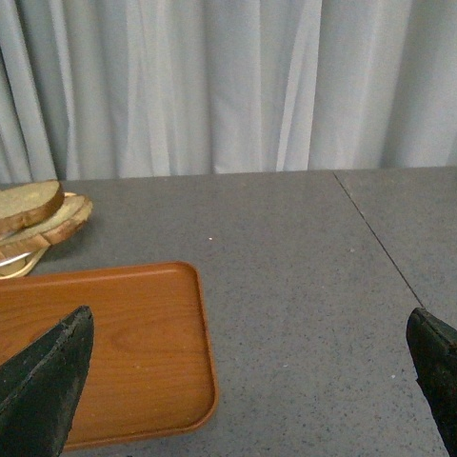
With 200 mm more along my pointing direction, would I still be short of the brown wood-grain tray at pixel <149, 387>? No.
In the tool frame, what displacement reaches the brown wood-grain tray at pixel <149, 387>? Left: 0.072 m; down: 0.226 m; forward: 0.152 m.
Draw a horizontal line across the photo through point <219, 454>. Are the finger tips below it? No.
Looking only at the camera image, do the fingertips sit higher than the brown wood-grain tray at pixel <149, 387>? Yes.
